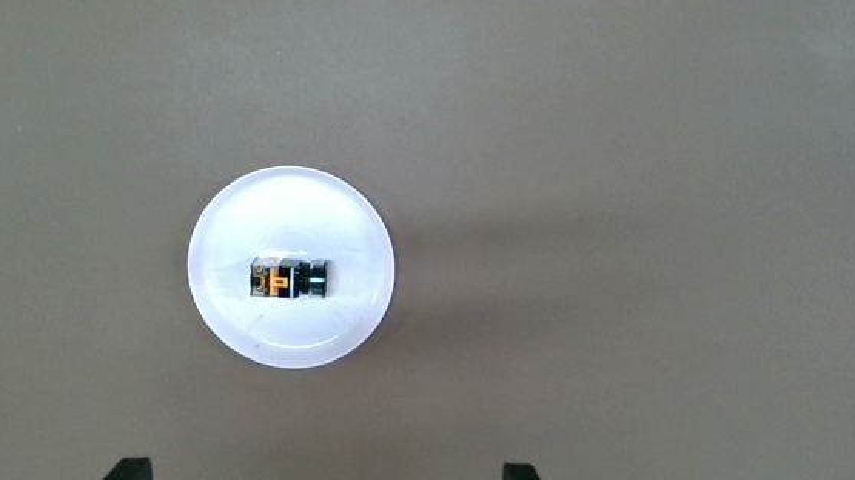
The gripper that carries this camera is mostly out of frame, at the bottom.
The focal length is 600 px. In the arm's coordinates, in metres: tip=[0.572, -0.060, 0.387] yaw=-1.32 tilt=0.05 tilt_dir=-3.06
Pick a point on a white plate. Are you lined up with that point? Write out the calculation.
White plate: at (281, 211)
Where the gripper would land: (359, 257)
Gap right in the image: about -0.069 m
Gap up in the image: about 0.042 m
Image right, in the arm's axes = (cos(yaw), sin(yaw)) = (cos(-1.32), sin(-1.32)) = (0.248, -0.969)
Image up, in the arm's axes = (-sin(yaw), cos(yaw)) = (0.969, 0.248)
Move = gap right * image right + gap up * image up = -0.069 * (0.248, -0.969) + 0.042 * (0.969, 0.248) = (0.024, 0.077) m
New position = tip + move = (0.572, -0.060) + (0.024, 0.077) = (0.596, 0.017) m
Distance to move = sqrt(0.024^2 + 0.077^2) = 0.081 m
Lined up (within 0.02 m)? 0.081 >= 0.02, so no
